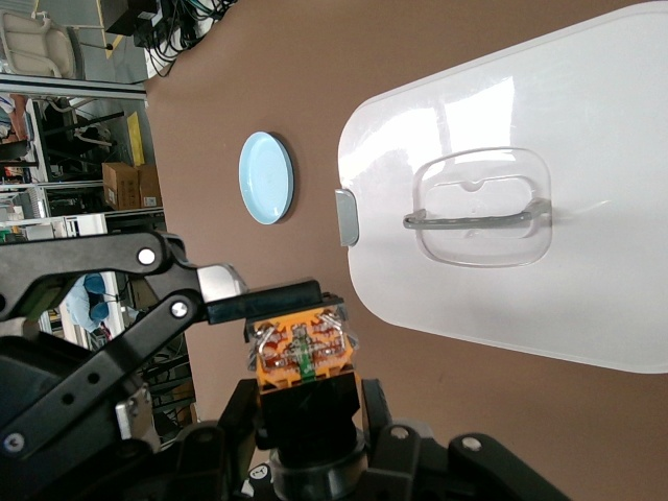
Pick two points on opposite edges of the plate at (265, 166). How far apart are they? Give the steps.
Physical size ≈ 18.4 cm
Opposite edges: (266, 133), (266, 223)
Apparent size = 223 − 133 = 90 px
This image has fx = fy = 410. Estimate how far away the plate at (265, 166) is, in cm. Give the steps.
Distance = focal length × physical size ÷ apparent size = 410 × 18.4 ÷ 90 = 83.8 cm
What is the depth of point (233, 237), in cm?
100.9
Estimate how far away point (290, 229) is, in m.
0.814
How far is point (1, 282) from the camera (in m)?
0.154
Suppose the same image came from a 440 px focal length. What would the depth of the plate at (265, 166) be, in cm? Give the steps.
Distance = focal length × physical size ÷ apparent size = 440 × 18.4 ÷ 90 = 90.0 cm
